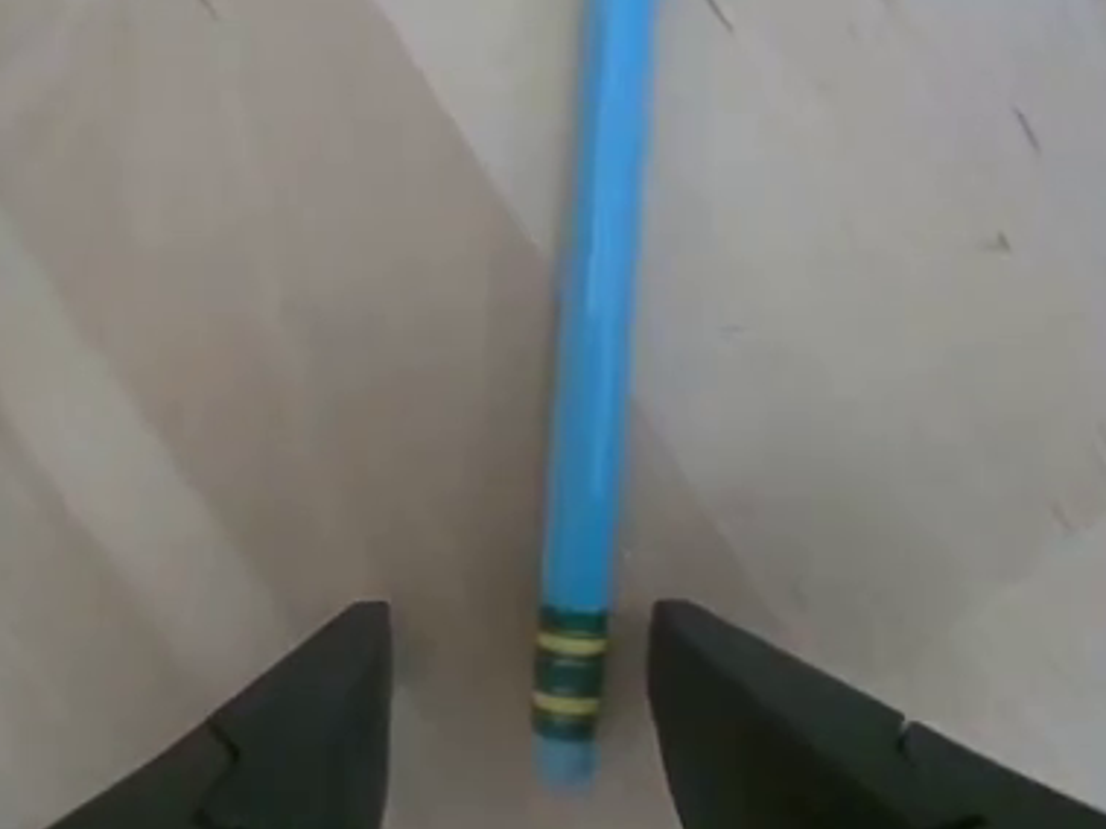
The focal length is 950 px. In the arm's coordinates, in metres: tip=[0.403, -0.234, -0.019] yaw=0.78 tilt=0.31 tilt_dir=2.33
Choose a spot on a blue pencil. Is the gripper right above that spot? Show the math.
Blue pencil: pixel (602, 234)
Going straight down, the gripper lands at: (525, 658)
Offset right in the image ≈ 0.005 m
Offset up in the image ≈ 0.045 m
Image right, in the arm's axes = (cos(yaw), sin(yaw)) = (cos(0.78), sin(0.78)) = (0.711, 0.703)
Image up, in the arm's axes = (-sin(yaw), cos(yaw)) = (-0.703, 0.711)
Move = offset right · image right + offset up · image up = 0.005 · (0.711, 0.703) + 0.045 · (-0.703, 0.711) = (-0.028, 0.036) m
Goal = tip + move = (0.403, -0.234) + (-0.028, 0.036) = (0.375, -0.198) m
Length of the move = √((-0.028)² + 0.036²) = 0.046 m
Lined up (within 0.02 m)? 0.046 ≥ 0.02, so no
